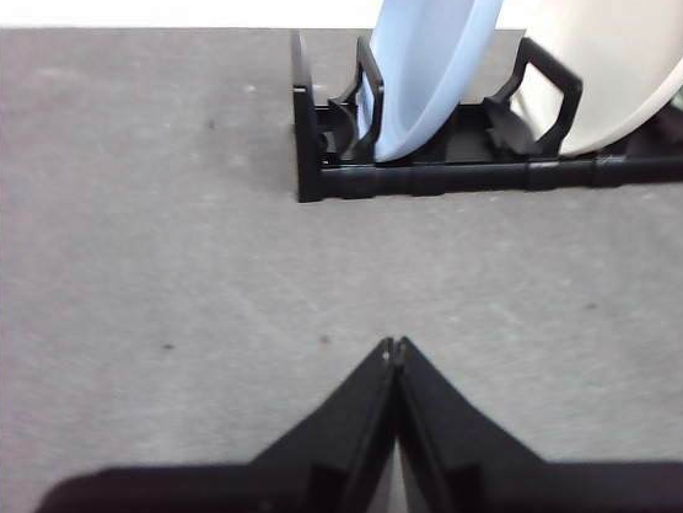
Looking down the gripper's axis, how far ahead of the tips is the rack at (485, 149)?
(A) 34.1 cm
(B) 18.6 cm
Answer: A
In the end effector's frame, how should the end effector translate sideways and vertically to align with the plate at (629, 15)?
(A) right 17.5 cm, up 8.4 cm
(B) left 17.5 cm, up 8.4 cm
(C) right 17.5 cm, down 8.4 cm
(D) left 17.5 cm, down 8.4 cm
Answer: A
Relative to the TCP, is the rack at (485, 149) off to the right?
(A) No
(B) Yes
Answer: B
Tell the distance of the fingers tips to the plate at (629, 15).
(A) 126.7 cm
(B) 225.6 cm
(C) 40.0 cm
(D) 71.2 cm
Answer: C
